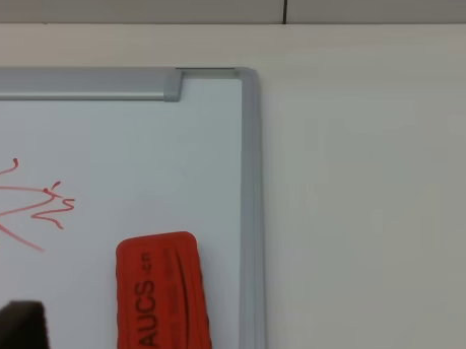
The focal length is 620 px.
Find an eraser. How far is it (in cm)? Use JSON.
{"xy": [159, 311], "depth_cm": 38.0}
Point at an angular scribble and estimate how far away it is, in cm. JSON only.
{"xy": [10, 209], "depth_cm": 46.4}
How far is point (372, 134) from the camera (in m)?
0.532
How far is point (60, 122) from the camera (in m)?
0.527
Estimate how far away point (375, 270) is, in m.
0.436
